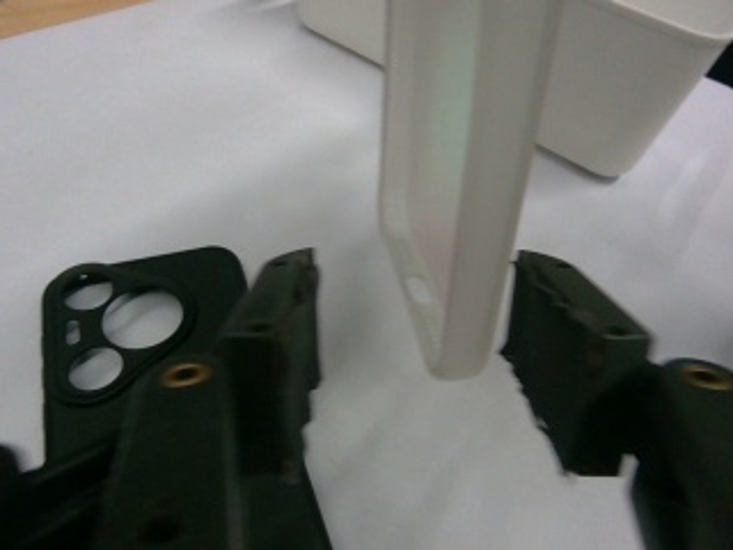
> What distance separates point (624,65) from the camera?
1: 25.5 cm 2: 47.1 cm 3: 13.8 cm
1
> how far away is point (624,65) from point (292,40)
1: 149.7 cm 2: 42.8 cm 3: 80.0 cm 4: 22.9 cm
4
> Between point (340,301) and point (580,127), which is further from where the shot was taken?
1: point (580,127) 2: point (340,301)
1
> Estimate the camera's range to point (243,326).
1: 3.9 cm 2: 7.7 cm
2
